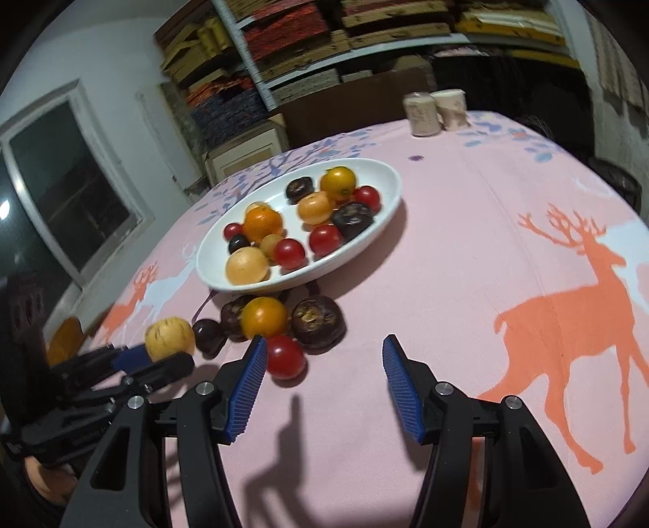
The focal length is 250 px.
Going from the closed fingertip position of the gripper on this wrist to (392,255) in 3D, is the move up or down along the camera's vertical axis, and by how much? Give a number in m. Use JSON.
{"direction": "up", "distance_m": 0.055}

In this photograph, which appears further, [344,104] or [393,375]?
[344,104]

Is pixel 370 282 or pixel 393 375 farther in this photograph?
pixel 370 282

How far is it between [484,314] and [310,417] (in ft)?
0.432

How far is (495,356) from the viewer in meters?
0.120

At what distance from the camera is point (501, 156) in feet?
0.882

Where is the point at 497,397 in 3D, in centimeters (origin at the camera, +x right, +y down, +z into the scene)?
(9.5, 6.6, 10.3)

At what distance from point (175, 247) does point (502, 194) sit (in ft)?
1.791

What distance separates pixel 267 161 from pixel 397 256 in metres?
0.599

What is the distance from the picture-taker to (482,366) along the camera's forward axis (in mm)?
120

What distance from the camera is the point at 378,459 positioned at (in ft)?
0.347

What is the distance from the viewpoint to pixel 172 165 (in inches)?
50.94

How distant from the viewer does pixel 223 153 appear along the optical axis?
1390mm

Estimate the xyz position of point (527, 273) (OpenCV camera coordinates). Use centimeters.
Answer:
(15.4, -0.3, 14.5)

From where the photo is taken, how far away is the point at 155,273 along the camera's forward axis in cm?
37.9

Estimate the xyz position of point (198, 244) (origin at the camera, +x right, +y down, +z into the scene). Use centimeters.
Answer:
(-22.4, -5.7, 39.7)

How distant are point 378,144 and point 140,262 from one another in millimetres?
1378

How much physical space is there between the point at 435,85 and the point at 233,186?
1.119 m

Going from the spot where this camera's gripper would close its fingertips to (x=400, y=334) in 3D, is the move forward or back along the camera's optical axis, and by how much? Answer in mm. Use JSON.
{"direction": "forward", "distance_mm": 30}

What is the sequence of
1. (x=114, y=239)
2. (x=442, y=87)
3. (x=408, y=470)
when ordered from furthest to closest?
(x=114, y=239) → (x=442, y=87) → (x=408, y=470)

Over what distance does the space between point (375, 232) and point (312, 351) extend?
104 mm

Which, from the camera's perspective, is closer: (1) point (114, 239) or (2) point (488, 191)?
(2) point (488, 191)

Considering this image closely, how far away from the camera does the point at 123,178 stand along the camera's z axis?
1020 millimetres

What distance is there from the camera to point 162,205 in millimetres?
1267

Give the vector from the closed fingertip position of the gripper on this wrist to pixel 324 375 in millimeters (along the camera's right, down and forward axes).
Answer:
(-2, 29, 28)

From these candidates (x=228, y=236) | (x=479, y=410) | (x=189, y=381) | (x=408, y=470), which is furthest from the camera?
(x=228, y=236)

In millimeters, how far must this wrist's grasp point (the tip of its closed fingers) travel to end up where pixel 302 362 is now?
37
